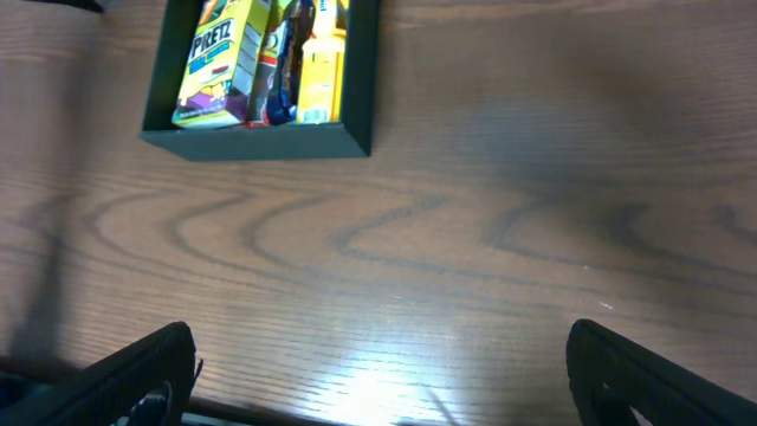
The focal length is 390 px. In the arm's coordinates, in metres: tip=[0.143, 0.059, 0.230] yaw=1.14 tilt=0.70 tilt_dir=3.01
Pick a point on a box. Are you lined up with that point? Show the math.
Box: at (335, 140)
Spot straight below the gripper: (445, 317)
Error right in the image ≈ -0.088 m
Error up in the image ≈ 0.150 m
Image right, in the arm's axes = (cos(yaw), sin(yaw)) = (cos(1.14), sin(1.14)) = (0.418, 0.909)
Image up, in the arm's axes = (-sin(yaw), cos(yaw)) = (-0.909, 0.418)
Move = error right * image right + error up * image up = -0.088 * (0.418, 0.909) + 0.150 * (-0.909, 0.418) = (-0.173, -0.017) m
Target = tip + move = (0.143, 0.059) + (-0.173, -0.017) = (-0.030, 0.042) m
Length of the move = sqrt((-0.173)^2 + (-0.017)^2) = 0.174 m
Lined up (within 0.02 m)? 0.174 >= 0.02, so no
